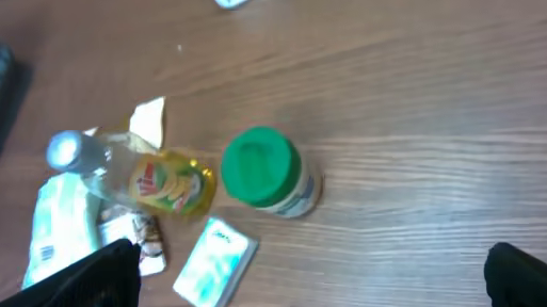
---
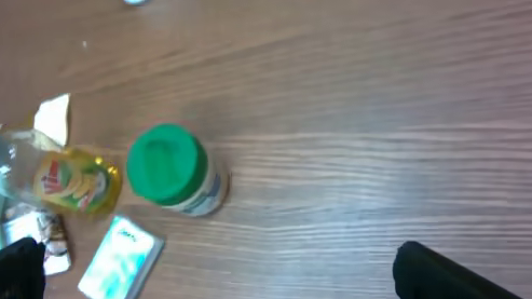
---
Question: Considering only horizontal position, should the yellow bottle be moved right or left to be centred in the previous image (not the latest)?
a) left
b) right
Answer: b

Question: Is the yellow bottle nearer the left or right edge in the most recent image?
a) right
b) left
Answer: b

